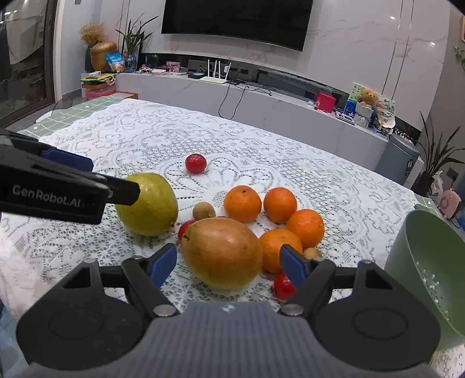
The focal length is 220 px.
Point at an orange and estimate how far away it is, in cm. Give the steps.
Location: (243, 202)
Edges: (225, 196), (260, 210)
Span in pixels = sqrt((260 - 225)**2 + (210 - 196)**2) = 38 px
Real span ~ 4.5 cm
Depth = focal length * real span / span in pixels = 220 * 4.5 / 38 = 26.1 cm
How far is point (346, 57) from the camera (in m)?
1.233
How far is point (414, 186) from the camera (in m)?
1.341
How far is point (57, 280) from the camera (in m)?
0.156
